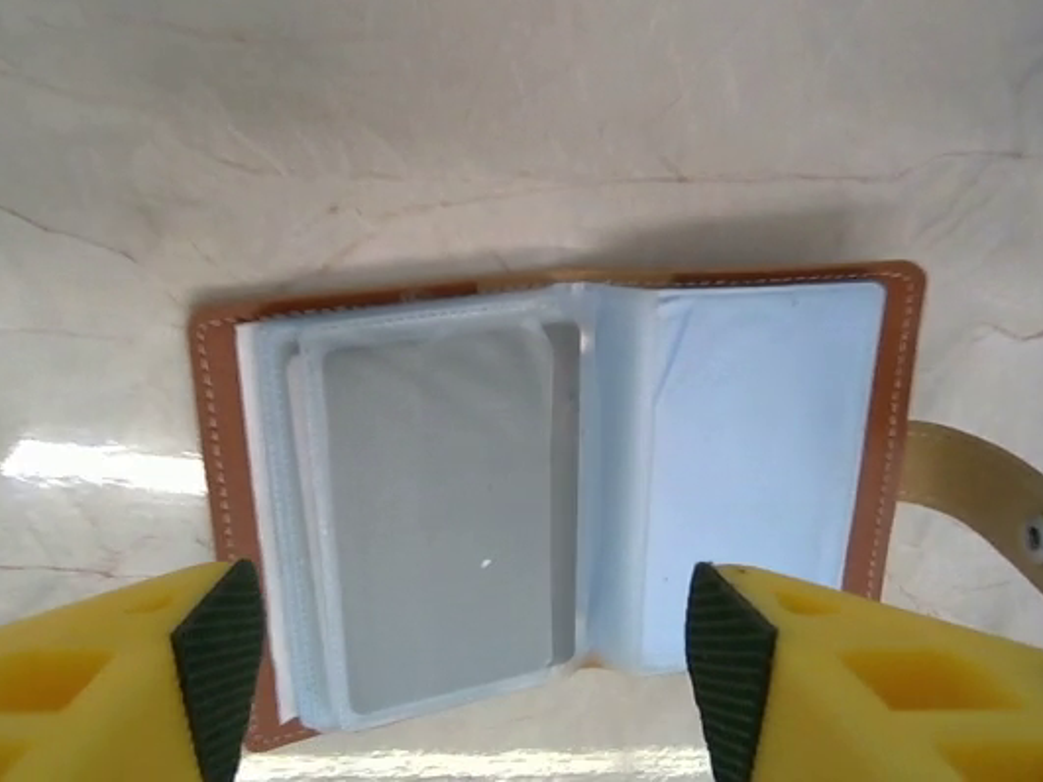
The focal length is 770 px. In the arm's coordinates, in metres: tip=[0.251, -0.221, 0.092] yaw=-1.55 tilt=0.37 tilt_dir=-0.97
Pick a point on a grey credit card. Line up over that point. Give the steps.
Grey credit card: pixel (442, 517)
Going straight down, the gripper lands at: (370, 414)
Error right in the picture ≈ 0.014 m
Error up in the picture ≈ -0.025 m
Picture right, in the arm's axes = (cos(yaw), sin(yaw)) = (cos(-1.55), sin(-1.55)) = (0.021, -1.000)
Picture up, in the arm's axes = (-sin(yaw), cos(yaw)) = (1.000, 0.021)
Move = error right · picture right + error up · picture up = 0.014 · (0.021, -1.000) + (-0.025) · (1.000, 0.021) = (-0.025, -0.015) m
Goal = tip + move = (0.251, -0.221) + (-0.025, -0.015) = (0.226, -0.236) m
Distance to move = √((-0.025)² + (-0.015)²) = 0.029 m
Lined up to begin with (within 0.02 m)? 0.029 ≥ 0.02, so no
